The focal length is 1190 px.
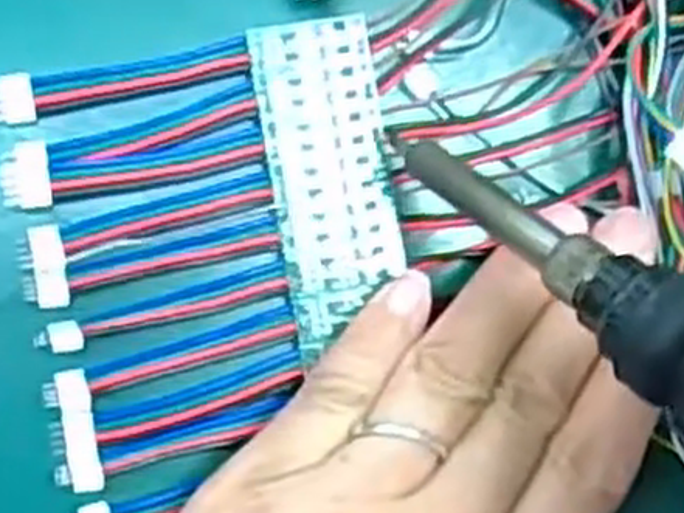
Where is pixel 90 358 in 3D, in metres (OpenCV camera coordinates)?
(-0.052, 0.021, 0.244)

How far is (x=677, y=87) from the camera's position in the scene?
266mm

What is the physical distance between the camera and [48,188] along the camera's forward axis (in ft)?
0.788

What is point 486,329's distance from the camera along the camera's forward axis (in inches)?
9.66

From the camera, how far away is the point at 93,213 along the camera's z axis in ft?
0.809

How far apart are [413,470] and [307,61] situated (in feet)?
0.290

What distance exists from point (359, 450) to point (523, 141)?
8.3cm

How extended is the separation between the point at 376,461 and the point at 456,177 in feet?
0.191

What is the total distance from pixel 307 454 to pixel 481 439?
35 millimetres

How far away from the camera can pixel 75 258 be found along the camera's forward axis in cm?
24.3

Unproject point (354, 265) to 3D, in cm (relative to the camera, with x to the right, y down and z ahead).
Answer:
(0.3, 0.2, 25.6)

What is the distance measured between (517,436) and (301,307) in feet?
0.170

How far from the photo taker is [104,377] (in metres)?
0.246

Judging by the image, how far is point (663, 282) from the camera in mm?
203

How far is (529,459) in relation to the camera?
0.800 feet

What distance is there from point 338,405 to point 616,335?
0.201 ft

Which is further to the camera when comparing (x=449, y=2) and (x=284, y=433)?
(x=449, y=2)

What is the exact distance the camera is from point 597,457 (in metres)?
0.245

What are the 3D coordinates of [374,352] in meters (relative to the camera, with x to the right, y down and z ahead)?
(0.007, 0.020, 0.243)
